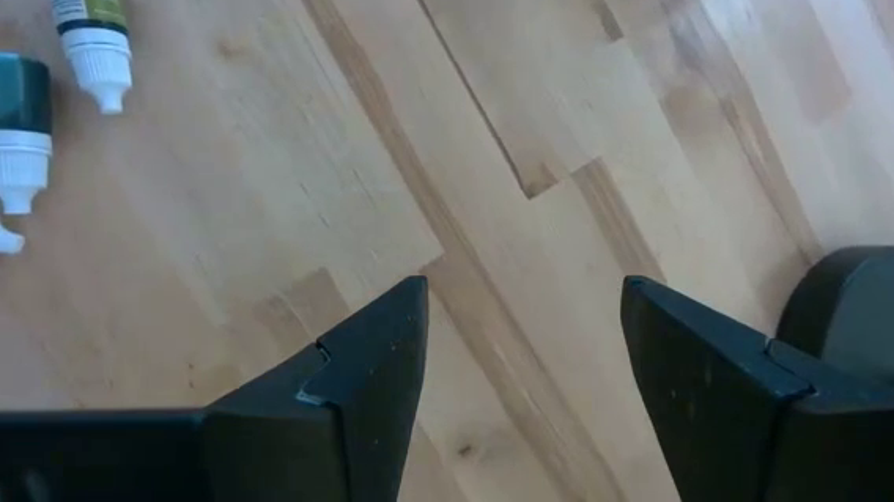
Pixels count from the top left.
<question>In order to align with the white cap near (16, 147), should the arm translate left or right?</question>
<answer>Left.</answer>
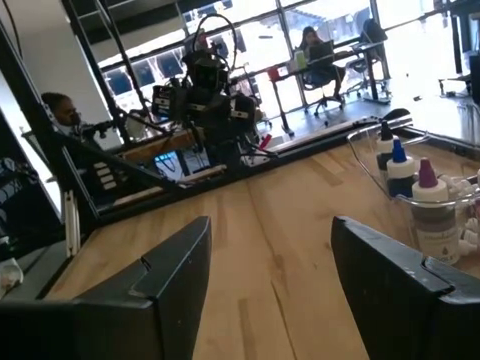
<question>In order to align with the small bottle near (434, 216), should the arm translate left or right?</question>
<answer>Right.</answer>
